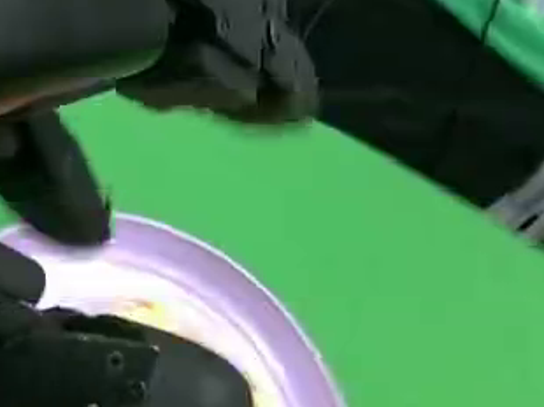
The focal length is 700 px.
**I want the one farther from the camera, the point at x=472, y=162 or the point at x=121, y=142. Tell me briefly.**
The point at x=472, y=162, by depth.

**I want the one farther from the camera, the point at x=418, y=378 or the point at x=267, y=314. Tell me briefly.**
The point at x=418, y=378, by depth.

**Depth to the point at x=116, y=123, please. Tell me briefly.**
It's 0.432 m away.

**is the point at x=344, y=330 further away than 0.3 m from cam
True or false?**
True.

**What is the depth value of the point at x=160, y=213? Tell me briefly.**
I'd estimate 0.394 m.

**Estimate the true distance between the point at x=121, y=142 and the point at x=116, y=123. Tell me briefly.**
Roughly 0.017 m.

